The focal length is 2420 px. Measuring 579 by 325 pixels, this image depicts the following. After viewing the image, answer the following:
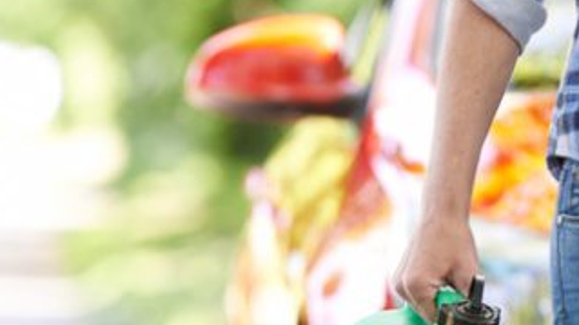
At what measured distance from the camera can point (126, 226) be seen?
982 inches

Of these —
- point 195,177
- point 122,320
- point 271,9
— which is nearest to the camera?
point 122,320

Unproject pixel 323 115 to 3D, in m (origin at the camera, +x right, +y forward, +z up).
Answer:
(0.07, 4.78, 0.09)

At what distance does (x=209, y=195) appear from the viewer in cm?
2281

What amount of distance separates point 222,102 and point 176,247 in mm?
15436

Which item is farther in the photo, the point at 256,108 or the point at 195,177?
the point at 195,177

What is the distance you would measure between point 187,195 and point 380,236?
2432 cm

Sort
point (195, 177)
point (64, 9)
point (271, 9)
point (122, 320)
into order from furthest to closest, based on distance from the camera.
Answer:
1. point (64, 9)
2. point (195, 177)
3. point (271, 9)
4. point (122, 320)

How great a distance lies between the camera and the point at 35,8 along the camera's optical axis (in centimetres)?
4876

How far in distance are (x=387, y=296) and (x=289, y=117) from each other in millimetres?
1228

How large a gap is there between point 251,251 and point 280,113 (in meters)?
0.76

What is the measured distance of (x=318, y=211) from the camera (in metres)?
4.47

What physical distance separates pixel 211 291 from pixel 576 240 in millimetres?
13078

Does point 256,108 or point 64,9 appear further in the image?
point 64,9

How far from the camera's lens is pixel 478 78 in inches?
102

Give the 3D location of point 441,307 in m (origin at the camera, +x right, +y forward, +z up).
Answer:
(0.16, 2.54, -0.15)

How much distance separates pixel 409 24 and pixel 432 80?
0.26 metres

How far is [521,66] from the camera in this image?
12.9 feet

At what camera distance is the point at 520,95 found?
389 centimetres

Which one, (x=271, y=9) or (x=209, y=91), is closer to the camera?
(x=209, y=91)

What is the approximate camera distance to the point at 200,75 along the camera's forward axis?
16.0 feet

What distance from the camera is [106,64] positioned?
43951 millimetres

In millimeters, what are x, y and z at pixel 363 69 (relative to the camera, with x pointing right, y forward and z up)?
(150, 4931, 187)
